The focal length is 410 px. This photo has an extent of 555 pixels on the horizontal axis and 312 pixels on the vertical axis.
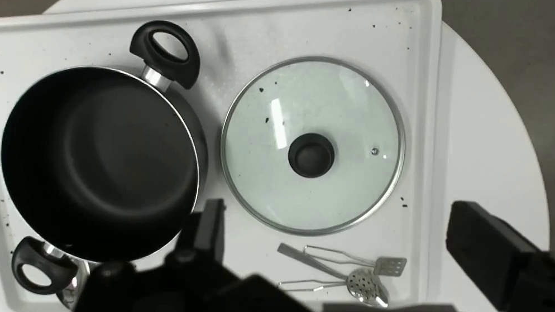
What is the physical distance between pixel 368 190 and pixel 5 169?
1.534ft

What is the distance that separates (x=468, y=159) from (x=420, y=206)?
8.7cm

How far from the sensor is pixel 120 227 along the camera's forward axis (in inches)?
23.15

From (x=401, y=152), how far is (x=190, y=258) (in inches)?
18.87

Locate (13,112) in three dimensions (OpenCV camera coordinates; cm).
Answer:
(-31.0, -5.1, 46.8)

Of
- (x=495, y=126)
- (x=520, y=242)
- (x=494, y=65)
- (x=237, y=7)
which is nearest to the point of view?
(x=520, y=242)

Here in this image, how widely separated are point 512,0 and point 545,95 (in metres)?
0.293

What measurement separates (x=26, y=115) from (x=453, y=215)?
0.506 m

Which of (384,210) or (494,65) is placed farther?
(494,65)

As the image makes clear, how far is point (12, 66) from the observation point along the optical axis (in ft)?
1.807

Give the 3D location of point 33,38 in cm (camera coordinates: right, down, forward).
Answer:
(-32.8, -15.9, 54.2)

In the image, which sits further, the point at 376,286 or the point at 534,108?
the point at 534,108

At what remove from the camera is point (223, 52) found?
0.540 metres

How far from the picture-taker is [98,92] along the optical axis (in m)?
0.555

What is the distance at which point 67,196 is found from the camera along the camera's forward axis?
1.905 ft

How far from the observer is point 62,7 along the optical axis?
52.8cm

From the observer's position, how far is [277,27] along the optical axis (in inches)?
20.80

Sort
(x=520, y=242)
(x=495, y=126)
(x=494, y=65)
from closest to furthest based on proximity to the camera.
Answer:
(x=520, y=242)
(x=495, y=126)
(x=494, y=65)

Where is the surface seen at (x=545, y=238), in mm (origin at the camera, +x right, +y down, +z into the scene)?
(368, 114, 580)

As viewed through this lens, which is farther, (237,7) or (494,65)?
(494,65)

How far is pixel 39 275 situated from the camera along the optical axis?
0.534 meters

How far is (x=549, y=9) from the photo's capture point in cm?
118.0

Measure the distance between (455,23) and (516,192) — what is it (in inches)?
30.65
